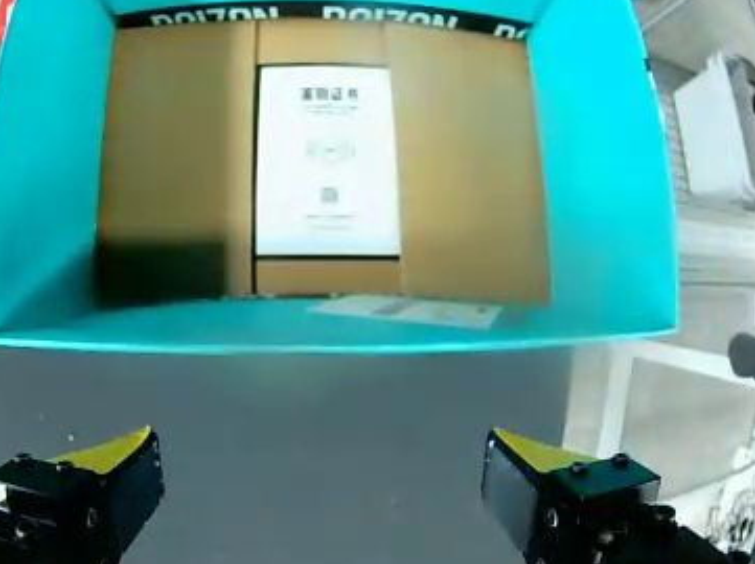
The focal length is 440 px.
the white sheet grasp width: 11.4 centimeters
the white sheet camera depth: 34.7 centimeters
